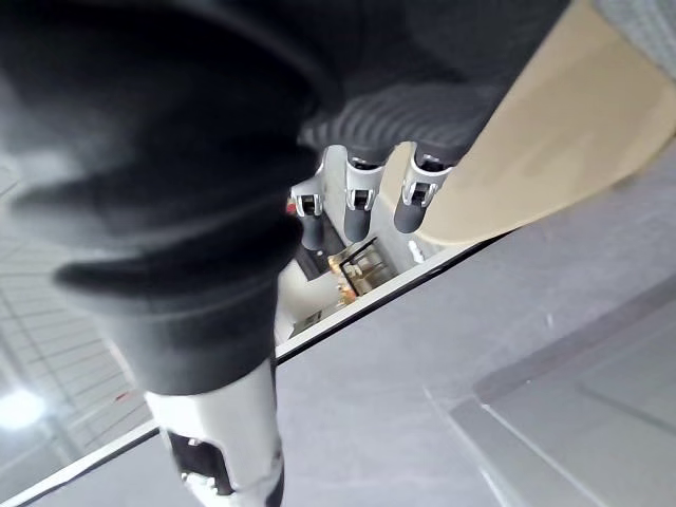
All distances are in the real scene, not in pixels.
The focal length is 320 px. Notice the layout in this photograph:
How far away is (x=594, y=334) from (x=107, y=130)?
36.9 cm

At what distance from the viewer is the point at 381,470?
31.4 centimetres

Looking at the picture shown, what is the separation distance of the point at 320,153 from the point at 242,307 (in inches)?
1.47

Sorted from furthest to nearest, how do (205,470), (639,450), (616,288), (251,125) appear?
(616,288), (639,450), (205,470), (251,125)

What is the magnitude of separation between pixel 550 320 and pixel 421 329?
12.7 cm

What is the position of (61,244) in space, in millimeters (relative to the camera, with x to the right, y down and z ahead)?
(-41, -4, 48)

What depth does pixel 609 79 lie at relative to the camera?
0.667 ft

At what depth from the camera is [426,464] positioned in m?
0.32

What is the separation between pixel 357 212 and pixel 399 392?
0.21 m

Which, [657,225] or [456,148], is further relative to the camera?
[657,225]

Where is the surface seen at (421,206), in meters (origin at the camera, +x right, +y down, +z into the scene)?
(0.047, -0.031, 0.161)

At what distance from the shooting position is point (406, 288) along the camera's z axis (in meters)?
0.32

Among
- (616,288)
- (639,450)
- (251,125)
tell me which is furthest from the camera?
(616,288)

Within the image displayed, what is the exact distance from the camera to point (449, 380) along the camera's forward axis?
31.4 centimetres

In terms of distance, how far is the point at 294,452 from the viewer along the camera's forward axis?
1.027 feet

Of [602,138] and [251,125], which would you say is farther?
[602,138]

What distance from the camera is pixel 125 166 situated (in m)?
0.04

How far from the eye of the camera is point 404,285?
32.1cm

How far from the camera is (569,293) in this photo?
0.31m

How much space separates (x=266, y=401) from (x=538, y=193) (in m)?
0.22

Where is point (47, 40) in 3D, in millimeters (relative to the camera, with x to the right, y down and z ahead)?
(-29, -24, 32)

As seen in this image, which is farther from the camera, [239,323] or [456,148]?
[456,148]

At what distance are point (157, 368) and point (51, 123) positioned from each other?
0.04 meters
